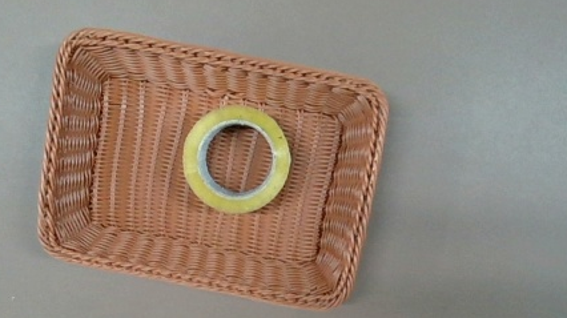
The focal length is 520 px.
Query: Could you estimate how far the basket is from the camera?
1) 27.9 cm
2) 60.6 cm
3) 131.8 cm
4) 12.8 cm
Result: 2
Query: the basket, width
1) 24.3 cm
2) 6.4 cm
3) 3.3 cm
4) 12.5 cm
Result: 1
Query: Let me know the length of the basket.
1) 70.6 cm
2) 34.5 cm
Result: 2
